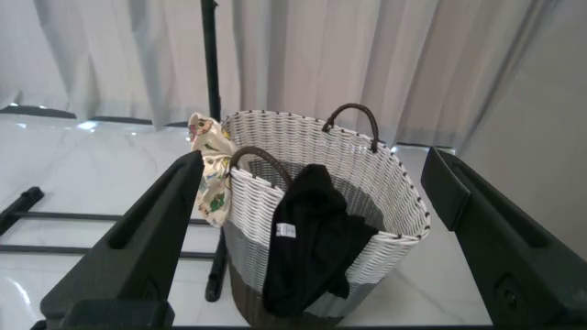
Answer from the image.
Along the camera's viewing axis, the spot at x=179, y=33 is 135.5 centimeters out.
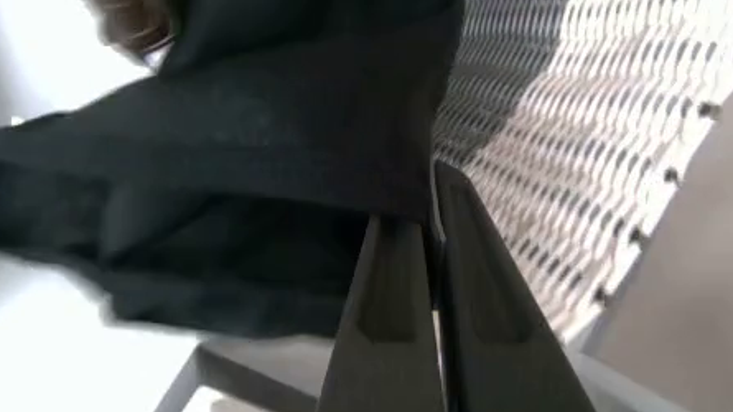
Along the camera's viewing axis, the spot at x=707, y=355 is 74.1 centimeters out.
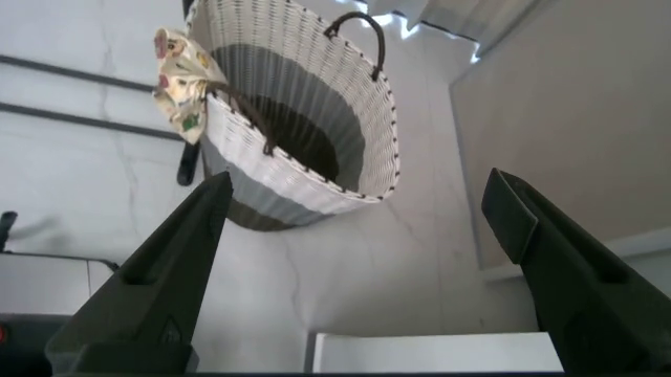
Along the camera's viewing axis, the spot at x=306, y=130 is 95.4 centimeters out.
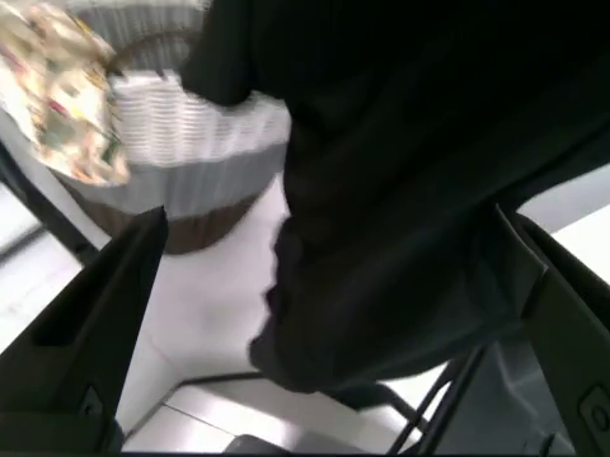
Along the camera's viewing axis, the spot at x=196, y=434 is 46.2 centimeters out.
